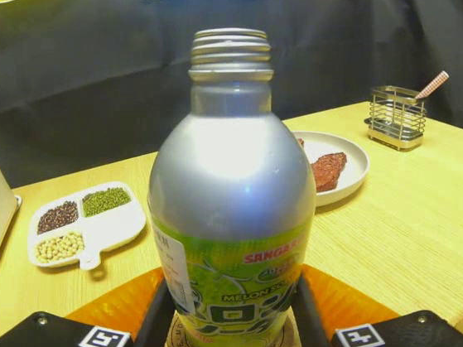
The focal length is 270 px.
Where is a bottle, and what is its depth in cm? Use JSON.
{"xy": [231, 180], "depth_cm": 7.9}
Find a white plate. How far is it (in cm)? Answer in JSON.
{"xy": [323, 143], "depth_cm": 43.6}
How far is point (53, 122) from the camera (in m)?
0.446
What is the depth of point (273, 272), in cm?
9.0
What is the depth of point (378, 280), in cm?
18.4
